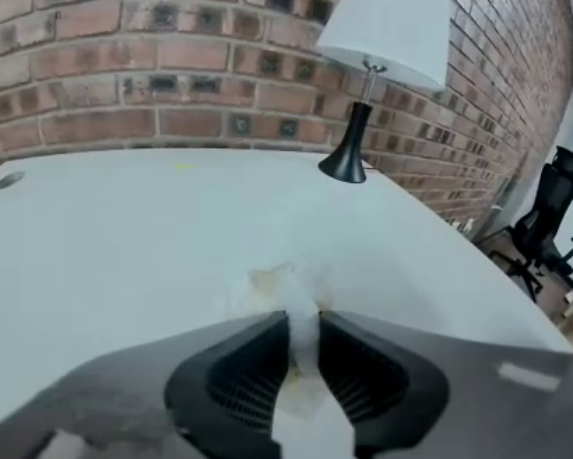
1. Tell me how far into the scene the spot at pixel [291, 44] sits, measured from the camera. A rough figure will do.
30 centimeters
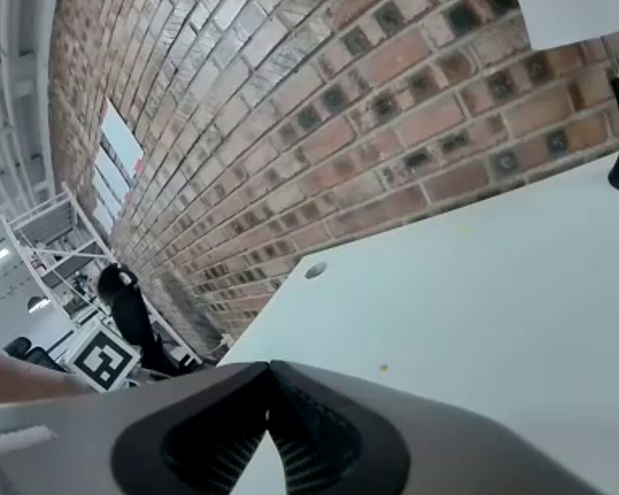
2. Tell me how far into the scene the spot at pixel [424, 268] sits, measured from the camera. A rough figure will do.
36 centimeters
